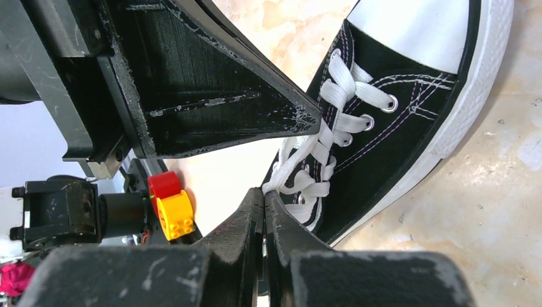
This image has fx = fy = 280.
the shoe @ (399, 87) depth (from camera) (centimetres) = 13.5
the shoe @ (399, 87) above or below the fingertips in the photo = above
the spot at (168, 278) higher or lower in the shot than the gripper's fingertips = lower
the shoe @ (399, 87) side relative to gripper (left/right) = right
